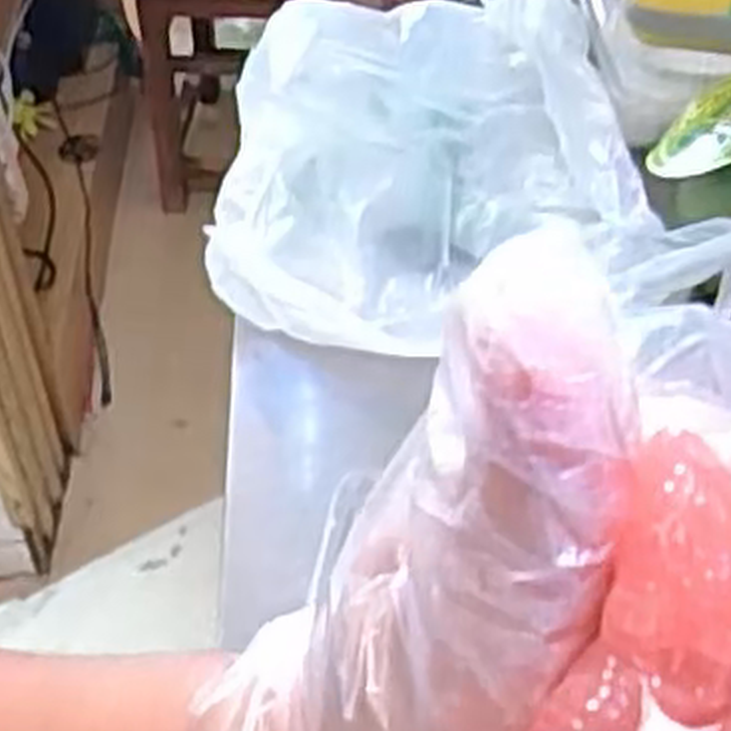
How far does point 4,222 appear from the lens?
4.461 feet

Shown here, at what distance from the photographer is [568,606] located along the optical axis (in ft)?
0.451

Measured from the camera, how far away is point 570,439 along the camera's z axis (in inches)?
5.01

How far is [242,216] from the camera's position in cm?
81.3

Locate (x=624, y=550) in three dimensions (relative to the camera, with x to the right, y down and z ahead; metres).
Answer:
(0.026, 0.019, 0.134)

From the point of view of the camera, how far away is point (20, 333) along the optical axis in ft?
4.712

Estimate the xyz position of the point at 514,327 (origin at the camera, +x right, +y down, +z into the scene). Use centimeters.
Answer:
(1.4, -0.4, 12.4)

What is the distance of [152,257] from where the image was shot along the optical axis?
6.775 feet

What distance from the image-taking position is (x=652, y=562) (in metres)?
0.132

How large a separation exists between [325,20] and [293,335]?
0.253m

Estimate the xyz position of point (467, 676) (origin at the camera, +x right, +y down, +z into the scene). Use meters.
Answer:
(0.011, 0.034, 0.143)

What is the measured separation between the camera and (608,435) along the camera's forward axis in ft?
0.421

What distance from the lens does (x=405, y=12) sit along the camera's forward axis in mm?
894
